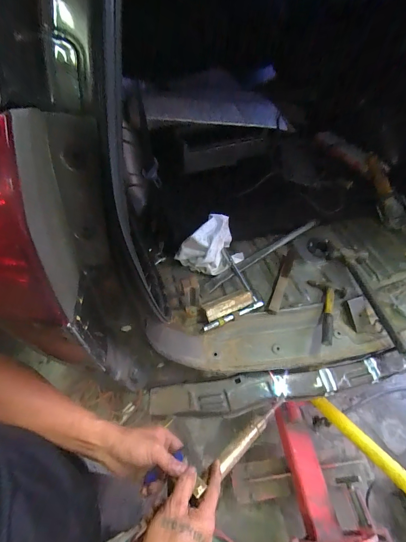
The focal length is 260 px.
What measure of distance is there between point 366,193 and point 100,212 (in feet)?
3.525

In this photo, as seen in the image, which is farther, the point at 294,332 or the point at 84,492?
the point at 294,332

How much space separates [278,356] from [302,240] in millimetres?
444

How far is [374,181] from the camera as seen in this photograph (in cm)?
101.8

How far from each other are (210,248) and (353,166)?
0.711 m

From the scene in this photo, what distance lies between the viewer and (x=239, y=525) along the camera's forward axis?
98.4 centimetres

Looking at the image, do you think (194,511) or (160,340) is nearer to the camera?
(194,511)

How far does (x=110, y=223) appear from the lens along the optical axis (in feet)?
1.026

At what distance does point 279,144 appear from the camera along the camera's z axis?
0.926m

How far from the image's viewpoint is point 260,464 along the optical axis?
3.463 ft

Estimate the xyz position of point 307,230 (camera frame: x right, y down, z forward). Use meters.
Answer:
(0.380, -0.148, 0.945)

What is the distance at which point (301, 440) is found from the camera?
3.310 feet

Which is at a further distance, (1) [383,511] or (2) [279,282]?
(1) [383,511]

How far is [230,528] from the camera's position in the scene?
3.207ft

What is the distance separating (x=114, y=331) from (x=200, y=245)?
0.408 metres

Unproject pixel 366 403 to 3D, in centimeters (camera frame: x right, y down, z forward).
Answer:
(80.5, 65.4, 128.0)

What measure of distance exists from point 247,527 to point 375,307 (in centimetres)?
97.6

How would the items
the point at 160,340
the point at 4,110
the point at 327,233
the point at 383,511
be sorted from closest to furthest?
the point at 4,110, the point at 160,340, the point at 327,233, the point at 383,511

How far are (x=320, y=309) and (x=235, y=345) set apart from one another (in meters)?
0.270

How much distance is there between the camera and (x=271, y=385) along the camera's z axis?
0.640m

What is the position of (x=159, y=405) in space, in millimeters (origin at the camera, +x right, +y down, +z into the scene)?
(-105, 322, 621)

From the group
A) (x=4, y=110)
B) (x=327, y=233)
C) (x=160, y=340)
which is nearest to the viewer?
(x=4, y=110)

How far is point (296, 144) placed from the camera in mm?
984
